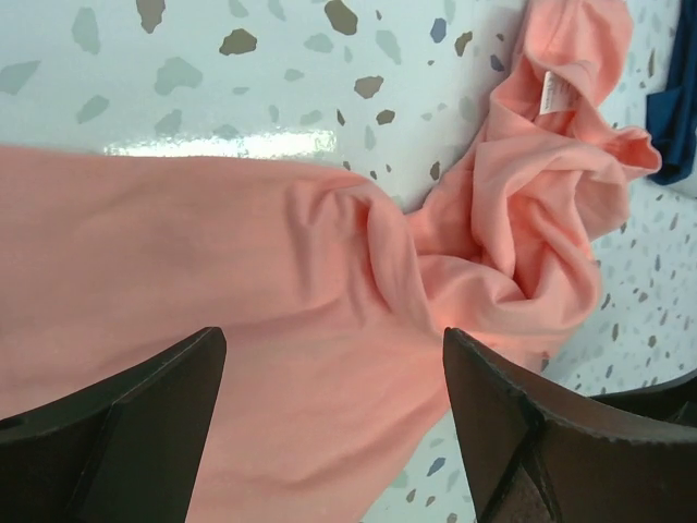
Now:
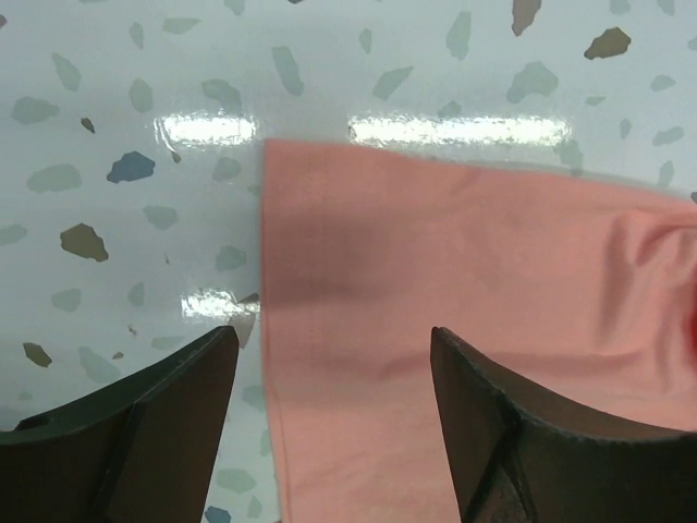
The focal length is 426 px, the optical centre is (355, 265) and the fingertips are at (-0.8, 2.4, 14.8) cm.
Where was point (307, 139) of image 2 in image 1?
out of view
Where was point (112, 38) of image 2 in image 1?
out of view
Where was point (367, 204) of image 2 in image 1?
[22, 205]
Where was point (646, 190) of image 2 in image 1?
[304, 163]
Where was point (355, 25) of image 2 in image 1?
out of view
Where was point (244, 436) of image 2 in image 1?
out of view
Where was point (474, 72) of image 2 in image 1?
[113, 66]
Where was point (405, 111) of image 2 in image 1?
[42, 106]
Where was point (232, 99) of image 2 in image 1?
out of view
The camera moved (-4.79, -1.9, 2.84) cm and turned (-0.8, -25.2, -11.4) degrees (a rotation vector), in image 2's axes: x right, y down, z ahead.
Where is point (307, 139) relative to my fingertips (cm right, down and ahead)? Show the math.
In image 1: out of view, so can't triangulate
Depth ≈ 17.3 cm
Right of the camera = (x - centre x) · depth / focal length = (307 - 355) · 17.3 / 426 = -1.9 cm
Down from the camera = (y - centre y) · depth / focal length = (139 - 265) · 17.3 / 426 = -5.1 cm
From the fingertips = (right, down, depth) - fingertips = (-1.9, -5.1, 17.3) - (-0.8, 2.4, 14.8) = (-1.1, -7.5, 2.5) cm
Between the fingers? no
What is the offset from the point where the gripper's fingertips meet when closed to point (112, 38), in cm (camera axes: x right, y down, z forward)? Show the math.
In image 1: out of view, so can't triangulate
Depth ≈ 15.7 cm
Right of the camera ≈ -9.1 cm
Down from the camera ≈ -8.5 cm
From the fingertips = (right, down, depth) - fingertips = (-9.1, -8.5, 15.7) - (-0.8, 2.4, 14.8) = (-8.3, -10.9, 0.9) cm
Between the fingers? no
